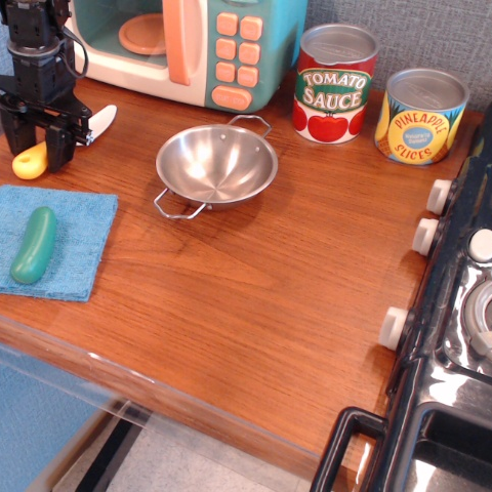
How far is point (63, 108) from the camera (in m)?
0.499
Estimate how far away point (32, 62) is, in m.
0.477
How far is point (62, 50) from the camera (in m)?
0.494
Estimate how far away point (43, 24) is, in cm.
45.9
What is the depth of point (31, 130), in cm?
55.7
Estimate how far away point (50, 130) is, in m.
0.508
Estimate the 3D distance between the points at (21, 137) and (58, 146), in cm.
5.4
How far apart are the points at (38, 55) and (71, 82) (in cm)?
5.6
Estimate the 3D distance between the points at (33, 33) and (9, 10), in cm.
2.2
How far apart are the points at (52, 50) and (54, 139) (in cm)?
7.2
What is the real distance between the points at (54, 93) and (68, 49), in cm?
3.7
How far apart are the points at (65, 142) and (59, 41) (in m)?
0.080
